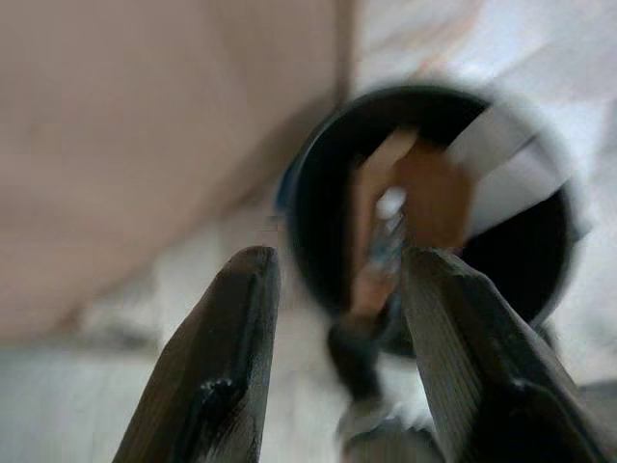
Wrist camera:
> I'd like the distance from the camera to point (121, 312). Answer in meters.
0.692 m
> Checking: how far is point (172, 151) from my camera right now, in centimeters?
36.3 cm
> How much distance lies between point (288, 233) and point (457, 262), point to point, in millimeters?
317 mm
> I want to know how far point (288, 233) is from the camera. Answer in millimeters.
397 mm
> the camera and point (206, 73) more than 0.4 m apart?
no
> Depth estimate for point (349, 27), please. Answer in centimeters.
35.9 cm
